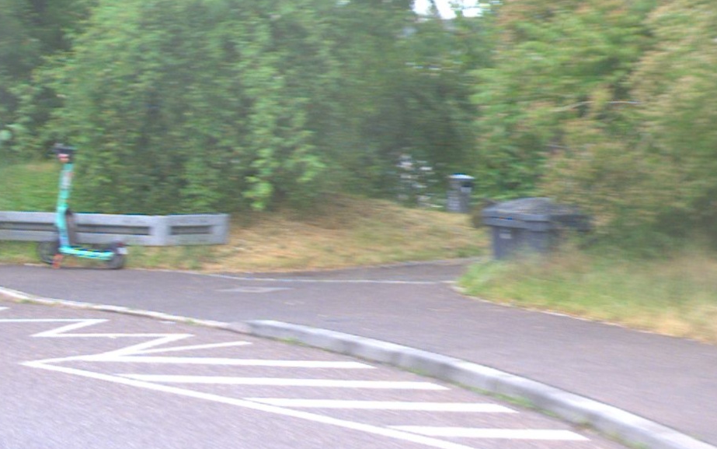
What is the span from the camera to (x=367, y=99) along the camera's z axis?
29759mm

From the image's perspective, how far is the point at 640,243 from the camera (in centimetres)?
2167

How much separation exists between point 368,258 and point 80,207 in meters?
3.01

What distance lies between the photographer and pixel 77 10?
3223cm

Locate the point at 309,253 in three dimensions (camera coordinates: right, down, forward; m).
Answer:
(-0.51, 0.29, 27.65)

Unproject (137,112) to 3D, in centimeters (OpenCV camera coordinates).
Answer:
(-232, -116, 2814)

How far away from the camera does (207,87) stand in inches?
1108

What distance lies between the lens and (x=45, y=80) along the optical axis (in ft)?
111

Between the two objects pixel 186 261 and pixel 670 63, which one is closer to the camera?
pixel 670 63

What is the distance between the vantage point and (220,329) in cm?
2109

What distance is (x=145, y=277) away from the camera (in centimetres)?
2562

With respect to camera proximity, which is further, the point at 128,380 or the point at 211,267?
the point at 211,267

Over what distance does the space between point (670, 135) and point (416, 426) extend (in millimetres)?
5010

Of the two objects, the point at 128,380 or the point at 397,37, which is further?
the point at 397,37

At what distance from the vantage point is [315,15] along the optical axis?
1108 inches

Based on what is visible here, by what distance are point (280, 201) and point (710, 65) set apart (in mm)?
10624

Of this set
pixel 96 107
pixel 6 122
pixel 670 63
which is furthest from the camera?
pixel 96 107

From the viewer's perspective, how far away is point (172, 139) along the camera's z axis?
28.5m

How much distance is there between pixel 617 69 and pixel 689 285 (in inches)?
93.2

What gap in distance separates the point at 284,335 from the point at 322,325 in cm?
45

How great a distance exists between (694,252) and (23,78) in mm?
12612

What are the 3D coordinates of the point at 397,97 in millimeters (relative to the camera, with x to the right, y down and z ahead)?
(527, -1692, 35903)

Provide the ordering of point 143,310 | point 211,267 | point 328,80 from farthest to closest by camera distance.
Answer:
point 328,80, point 211,267, point 143,310
